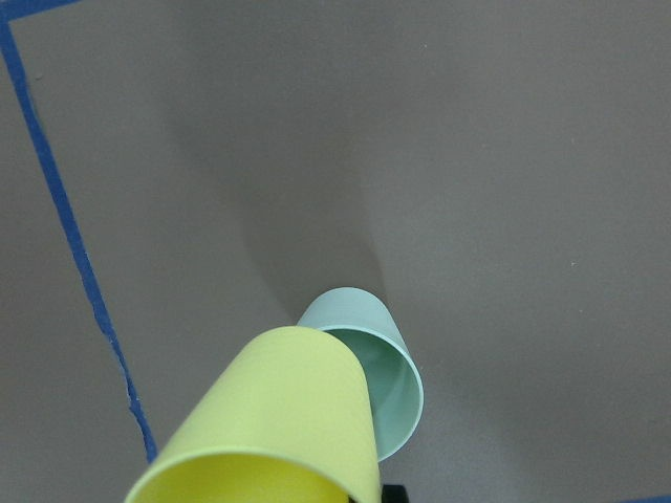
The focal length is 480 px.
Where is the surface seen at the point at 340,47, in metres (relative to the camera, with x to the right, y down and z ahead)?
(0.002, -0.113, 0.270)

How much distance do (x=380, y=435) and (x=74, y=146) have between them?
243 millimetres

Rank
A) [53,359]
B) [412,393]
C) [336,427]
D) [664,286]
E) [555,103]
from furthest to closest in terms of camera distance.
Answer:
[53,359], [664,286], [555,103], [412,393], [336,427]

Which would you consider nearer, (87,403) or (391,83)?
(391,83)

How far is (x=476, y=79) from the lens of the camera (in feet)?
0.887

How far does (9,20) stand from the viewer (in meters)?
0.274

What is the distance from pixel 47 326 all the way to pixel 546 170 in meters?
0.333

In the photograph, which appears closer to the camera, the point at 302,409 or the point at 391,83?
the point at 302,409

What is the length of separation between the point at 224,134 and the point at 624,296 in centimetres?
26.2

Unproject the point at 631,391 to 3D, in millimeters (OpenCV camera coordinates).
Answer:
(193, 93, 314)

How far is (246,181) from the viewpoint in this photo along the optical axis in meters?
0.291

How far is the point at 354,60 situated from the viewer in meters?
0.271

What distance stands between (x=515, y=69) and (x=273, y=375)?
0.220 metres

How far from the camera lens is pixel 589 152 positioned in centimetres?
27.8

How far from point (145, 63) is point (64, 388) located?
0.225m

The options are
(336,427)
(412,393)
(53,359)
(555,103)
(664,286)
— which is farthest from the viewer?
(53,359)

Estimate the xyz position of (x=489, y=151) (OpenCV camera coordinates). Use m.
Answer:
(0.089, -0.057, 0.280)

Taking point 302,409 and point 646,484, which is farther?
point 646,484

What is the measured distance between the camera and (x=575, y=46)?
26.4 cm

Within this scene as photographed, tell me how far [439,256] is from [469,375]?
8.4cm

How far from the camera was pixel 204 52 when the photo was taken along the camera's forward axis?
27.4cm

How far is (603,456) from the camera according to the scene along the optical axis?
327 mm

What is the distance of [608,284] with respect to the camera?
297 millimetres
